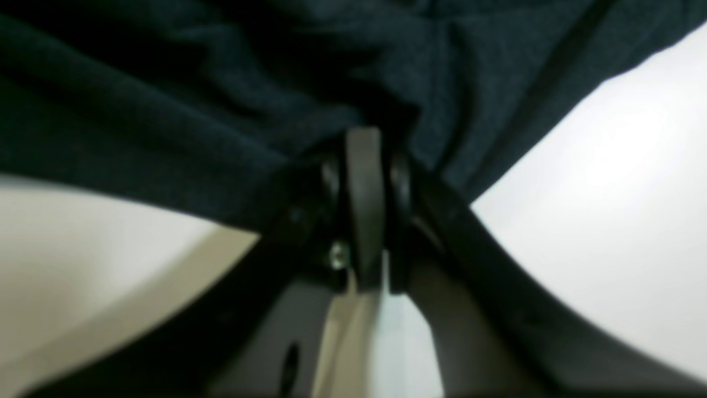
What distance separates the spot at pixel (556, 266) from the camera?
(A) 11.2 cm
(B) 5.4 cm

(A) 11.2 cm

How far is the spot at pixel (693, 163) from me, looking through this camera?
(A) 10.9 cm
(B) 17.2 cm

(A) 10.9 cm

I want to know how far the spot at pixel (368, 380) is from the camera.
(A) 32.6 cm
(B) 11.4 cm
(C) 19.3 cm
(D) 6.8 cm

(B) 11.4 cm

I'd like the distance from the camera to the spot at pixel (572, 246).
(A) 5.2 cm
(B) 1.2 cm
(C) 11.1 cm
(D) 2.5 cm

(C) 11.1 cm

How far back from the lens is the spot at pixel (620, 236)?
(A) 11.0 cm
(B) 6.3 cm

(A) 11.0 cm

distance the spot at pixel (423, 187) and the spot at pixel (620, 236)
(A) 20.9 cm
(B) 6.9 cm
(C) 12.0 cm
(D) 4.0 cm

(B) 6.9 cm

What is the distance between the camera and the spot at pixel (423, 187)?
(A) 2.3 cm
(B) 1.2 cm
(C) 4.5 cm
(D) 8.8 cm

(D) 8.8 cm

